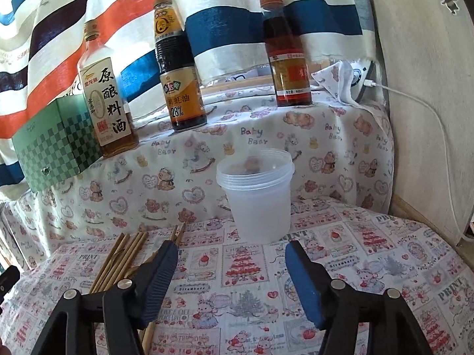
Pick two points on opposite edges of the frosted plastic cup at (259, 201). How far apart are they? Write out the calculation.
True size ≈ 12.7 cm
Opposite edges: (251, 153), (267, 243)
Apparent size = sqrt((267 - 251)^2 + (243 - 153)^2) = 91 px
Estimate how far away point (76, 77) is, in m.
0.280
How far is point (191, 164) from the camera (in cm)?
28.9
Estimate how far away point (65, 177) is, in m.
0.260
